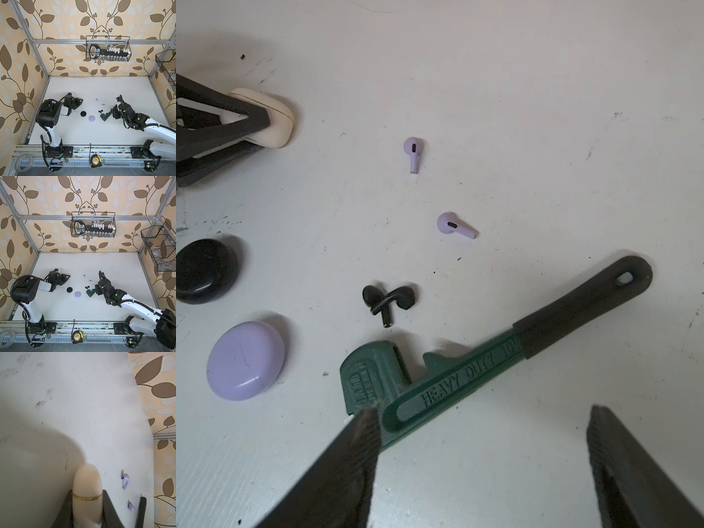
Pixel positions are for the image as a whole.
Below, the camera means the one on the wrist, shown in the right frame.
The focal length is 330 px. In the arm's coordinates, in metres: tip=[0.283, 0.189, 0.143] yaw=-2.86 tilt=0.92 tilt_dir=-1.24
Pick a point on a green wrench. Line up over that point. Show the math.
Green wrench: pixel (459, 377)
Going straight down, the gripper lands at: (493, 417)
Offset right in the picture ≈ -0.021 m
Offset up in the picture ≈ 0.023 m
Picture right, in the arm's axes = (cos(yaw), sin(yaw)) = (cos(-2.86), sin(-2.86)) = (-0.961, -0.278)
Picture up, in the arm's axes = (-sin(yaw), cos(yaw)) = (0.278, -0.961)
Move = offset right · picture right + offset up · picture up = -0.021 · (-0.961, -0.278) + 0.023 · (0.278, -0.961) = (0.027, -0.016) m
Target = tip + move = (0.283, 0.189) + (0.027, -0.016) = (0.310, 0.173) m
Distance to move = √(0.027² + (-0.016)²) = 0.031 m
Lined up before moving (within 0.02 m)? 0.031 ≥ 0.02, so no
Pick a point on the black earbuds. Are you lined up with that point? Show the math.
Black earbuds: pixel (384, 301)
Going straight down, the gripper lands at: (493, 417)
Offset right in the picture ≈ -0.076 m
Offset up in the picture ≈ 0.071 m
Picture right, in the arm's axes = (cos(yaw), sin(yaw)) = (cos(-2.86), sin(-2.86)) = (-0.961, -0.278)
Picture up, in the arm's axes = (-sin(yaw), cos(yaw)) = (0.278, -0.961)
Move = offset right · picture right + offset up · picture up = -0.076 · (-0.961, -0.278) + 0.071 · (0.278, -0.961) = (0.093, -0.047) m
Target = tip + move = (0.283, 0.189) + (0.093, -0.047) = (0.376, 0.142) m
Distance to move = √(0.093² + (-0.047)²) = 0.104 m
Lined up (within 0.02 m)? 0.104 ≥ 0.02, so no
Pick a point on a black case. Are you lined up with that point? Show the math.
Black case: pixel (203, 270)
Going straight down, the gripper lands at: (493, 417)
Offset right in the picture ≈ -0.220 m
Offset up in the picture ≈ 0.097 m
Picture right, in the arm's axes = (cos(yaw), sin(yaw)) = (cos(-2.86), sin(-2.86)) = (-0.961, -0.278)
Picture up, in the arm's axes = (-sin(yaw), cos(yaw)) = (0.278, -0.961)
Move = offset right · picture right + offset up · picture up = -0.220 · (-0.961, -0.278) + 0.097 · (0.278, -0.961) = (0.238, -0.032) m
Target = tip + move = (0.283, 0.189) + (0.238, -0.032) = (0.521, 0.157) m
Distance to move = √(0.238² + (-0.032)²) = 0.240 m
Lined up (within 0.02 m)? 0.240 ≥ 0.02, so no
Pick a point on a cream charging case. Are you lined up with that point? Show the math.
Cream charging case: pixel (279, 125)
Going straight down, the gripper lands at: (493, 417)
Offset right in the picture ≈ -0.192 m
Offset up in the picture ≈ 0.228 m
Picture right, in the arm's axes = (cos(yaw), sin(yaw)) = (cos(-2.86), sin(-2.86)) = (-0.961, -0.278)
Picture up, in the arm's axes = (-sin(yaw), cos(yaw)) = (0.278, -0.961)
Move = offset right · picture right + offset up · picture up = -0.192 · (-0.961, -0.278) + 0.228 · (0.278, -0.961) = (0.248, -0.166) m
Target = tip + move = (0.283, 0.189) + (0.248, -0.166) = (0.531, 0.023) m
Distance to move = √(0.248² + (-0.166)²) = 0.298 m
Lined up (within 0.02 m)? 0.298 ≥ 0.02, so no
